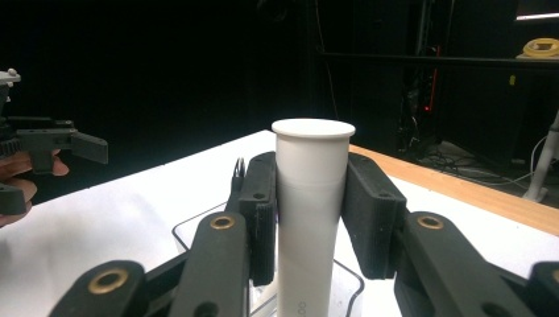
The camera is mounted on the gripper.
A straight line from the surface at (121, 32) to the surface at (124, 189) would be 62.1 centimeters long.
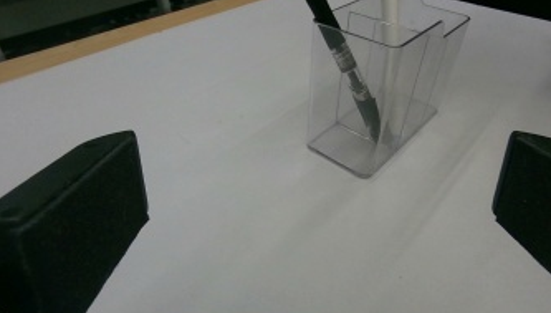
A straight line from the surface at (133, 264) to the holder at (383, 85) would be 18.2 centimeters long.
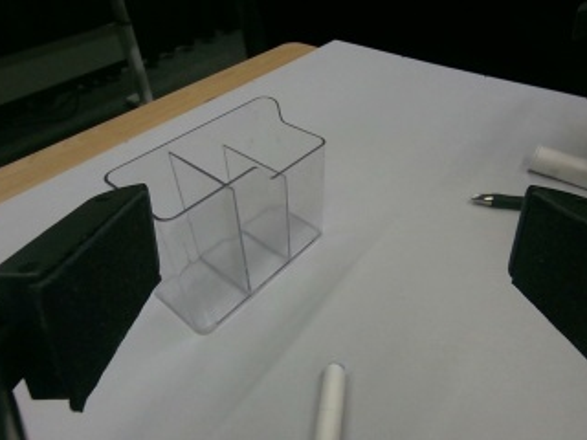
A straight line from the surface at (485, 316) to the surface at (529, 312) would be 3.1 centimeters long.
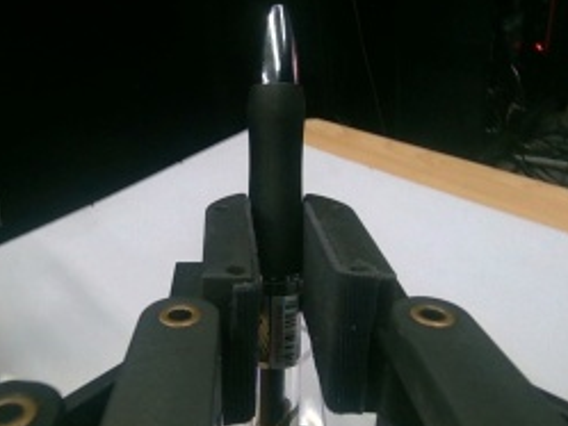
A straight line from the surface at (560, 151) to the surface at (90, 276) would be 190.6 centimeters long.
